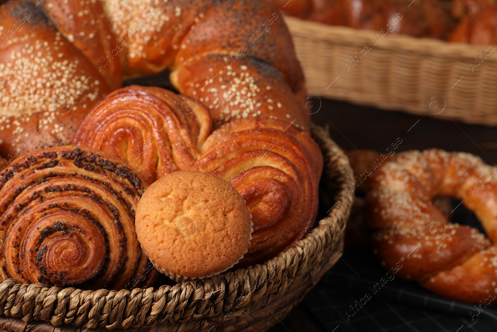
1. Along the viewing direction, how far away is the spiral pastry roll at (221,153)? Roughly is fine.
0.38 m
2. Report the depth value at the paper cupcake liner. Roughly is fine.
0.33 m
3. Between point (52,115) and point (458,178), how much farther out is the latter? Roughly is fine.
0.07 m
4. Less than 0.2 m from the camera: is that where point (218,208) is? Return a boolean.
False
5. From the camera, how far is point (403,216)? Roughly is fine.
0.45 m
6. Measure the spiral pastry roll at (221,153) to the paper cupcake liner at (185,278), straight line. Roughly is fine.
0.08 m
